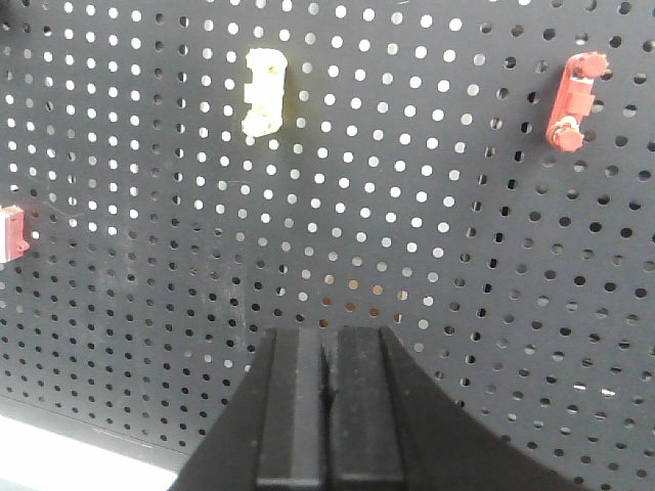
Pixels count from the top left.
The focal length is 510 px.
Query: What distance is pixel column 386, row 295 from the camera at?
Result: 327 millimetres
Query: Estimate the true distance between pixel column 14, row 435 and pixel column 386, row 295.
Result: 341 millimetres
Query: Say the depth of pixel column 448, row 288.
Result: 316 millimetres
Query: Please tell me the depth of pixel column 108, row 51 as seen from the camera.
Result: 328 millimetres
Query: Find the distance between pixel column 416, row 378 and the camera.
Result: 89 millimetres
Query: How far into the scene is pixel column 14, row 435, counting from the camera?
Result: 427 millimetres
